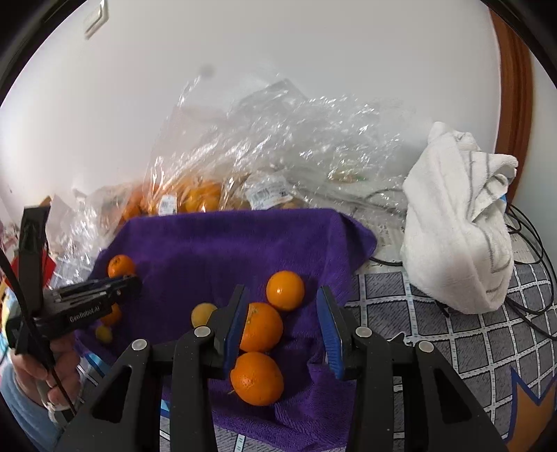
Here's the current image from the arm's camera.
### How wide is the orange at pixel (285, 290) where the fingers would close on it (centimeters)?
3.3 cm

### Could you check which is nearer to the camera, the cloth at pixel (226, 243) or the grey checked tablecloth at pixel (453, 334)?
the grey checked tablecloth

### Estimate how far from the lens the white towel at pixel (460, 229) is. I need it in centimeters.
12.4 cm

